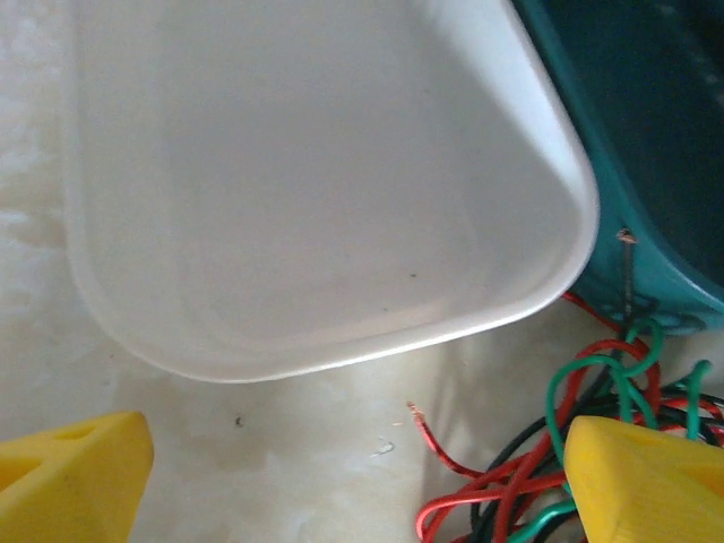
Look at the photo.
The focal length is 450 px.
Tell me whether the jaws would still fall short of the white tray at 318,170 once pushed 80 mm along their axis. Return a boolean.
True
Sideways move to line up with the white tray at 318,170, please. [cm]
Around 1.9 cm left.
